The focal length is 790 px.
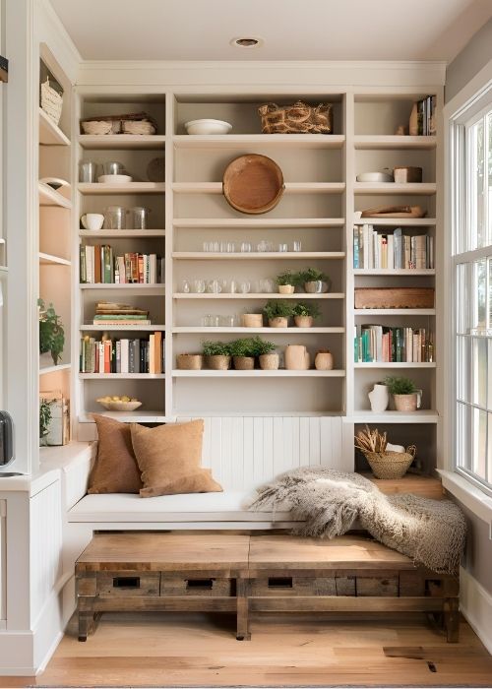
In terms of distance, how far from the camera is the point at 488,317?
3.94m

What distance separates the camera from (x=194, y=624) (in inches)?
154

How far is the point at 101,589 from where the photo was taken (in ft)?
12.3

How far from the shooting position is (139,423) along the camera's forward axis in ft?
15.5

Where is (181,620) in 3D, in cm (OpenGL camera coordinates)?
(-32, -138, -397)

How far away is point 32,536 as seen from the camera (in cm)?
338

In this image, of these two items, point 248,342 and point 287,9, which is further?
point 248,342

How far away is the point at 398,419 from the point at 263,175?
5.48 ft

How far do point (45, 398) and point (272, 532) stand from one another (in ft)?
4.84

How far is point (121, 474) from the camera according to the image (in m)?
4.40

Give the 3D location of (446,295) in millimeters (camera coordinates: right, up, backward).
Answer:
(1127, 274, -4453)

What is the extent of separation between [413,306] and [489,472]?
1229mm

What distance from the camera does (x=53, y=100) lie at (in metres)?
4.15

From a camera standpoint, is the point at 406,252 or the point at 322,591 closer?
the point at 322,591

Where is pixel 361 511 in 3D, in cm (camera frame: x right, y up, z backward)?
(58, -83, -394)

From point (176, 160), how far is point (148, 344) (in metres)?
1.16

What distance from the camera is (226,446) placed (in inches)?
183

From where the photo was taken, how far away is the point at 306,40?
13.9ft

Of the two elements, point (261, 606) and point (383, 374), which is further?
point (383, 374)

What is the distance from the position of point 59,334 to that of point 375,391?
1.90 meters

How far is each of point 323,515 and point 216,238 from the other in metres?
1.90
